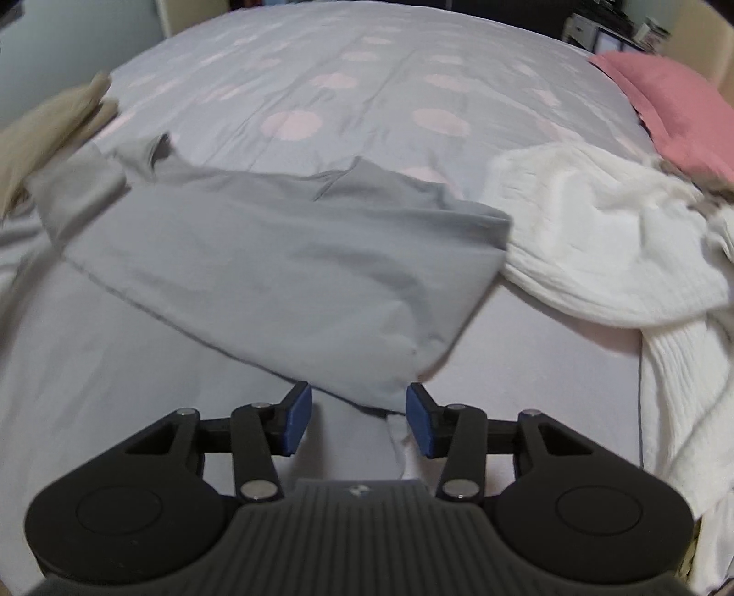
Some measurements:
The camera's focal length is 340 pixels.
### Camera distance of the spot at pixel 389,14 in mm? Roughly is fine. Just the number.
787

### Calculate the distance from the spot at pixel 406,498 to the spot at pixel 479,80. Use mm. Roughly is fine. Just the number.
609

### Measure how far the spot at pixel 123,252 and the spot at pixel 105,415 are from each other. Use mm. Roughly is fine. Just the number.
140

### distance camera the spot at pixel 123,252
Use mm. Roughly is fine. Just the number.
236

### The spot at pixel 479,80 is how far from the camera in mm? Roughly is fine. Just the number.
459

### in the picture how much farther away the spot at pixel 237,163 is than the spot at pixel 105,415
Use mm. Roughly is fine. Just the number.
138

